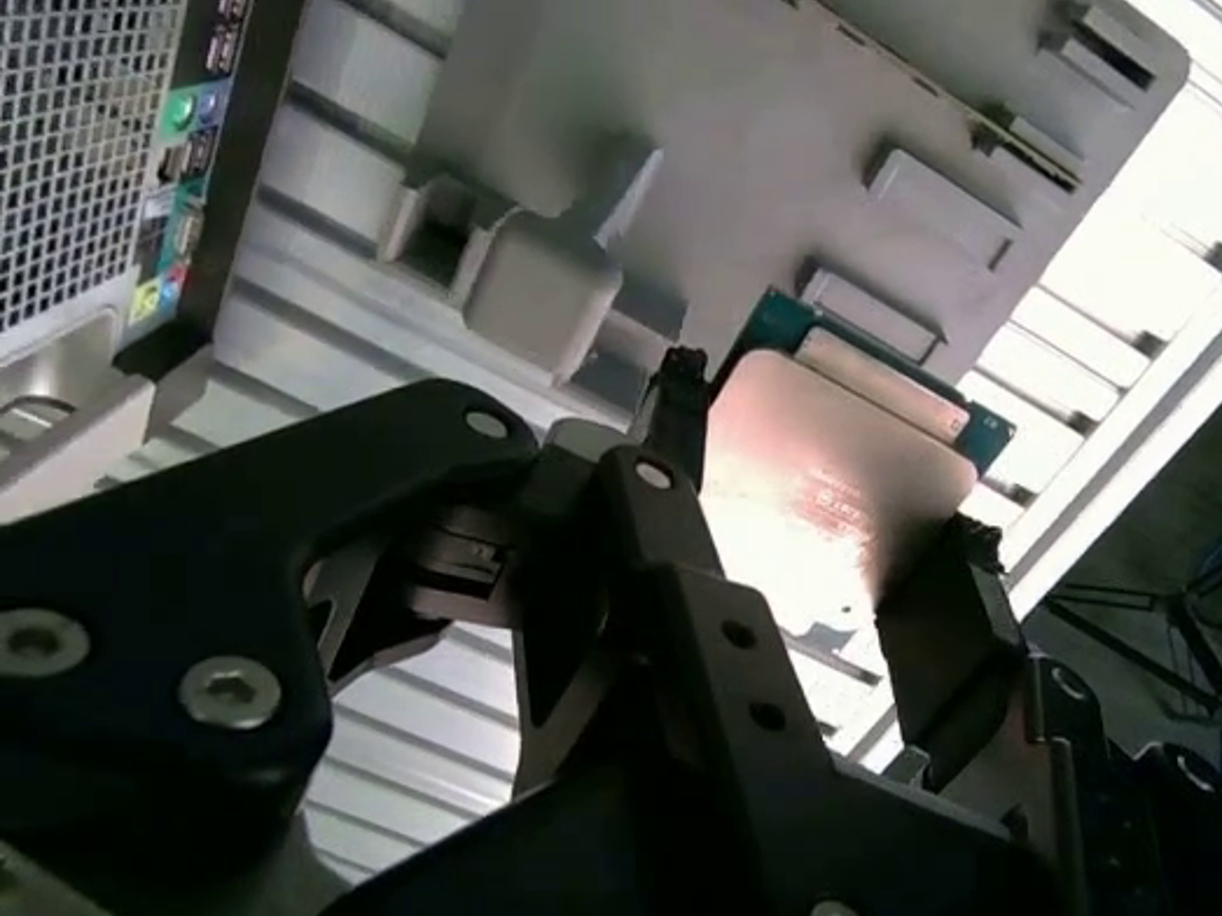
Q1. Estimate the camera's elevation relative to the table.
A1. 34.8 cm.

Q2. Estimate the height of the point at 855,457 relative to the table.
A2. 21.9 cm.

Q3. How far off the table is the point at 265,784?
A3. 30.7 cm.

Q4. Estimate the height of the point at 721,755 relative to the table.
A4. 29.7 cm.

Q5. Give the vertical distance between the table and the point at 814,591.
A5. 21.9 cm.

